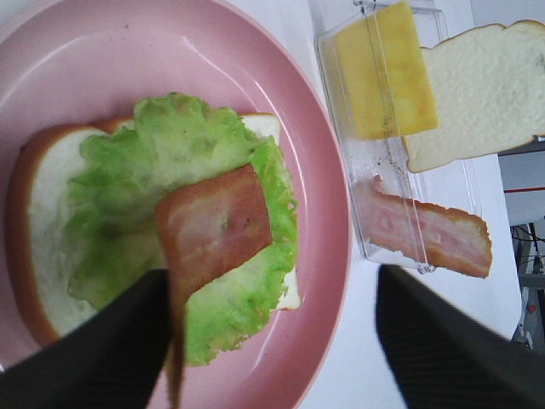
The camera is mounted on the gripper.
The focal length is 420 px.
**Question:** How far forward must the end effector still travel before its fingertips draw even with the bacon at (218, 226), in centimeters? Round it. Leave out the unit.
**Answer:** 6

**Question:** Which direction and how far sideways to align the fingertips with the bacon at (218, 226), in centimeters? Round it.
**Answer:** left by 2

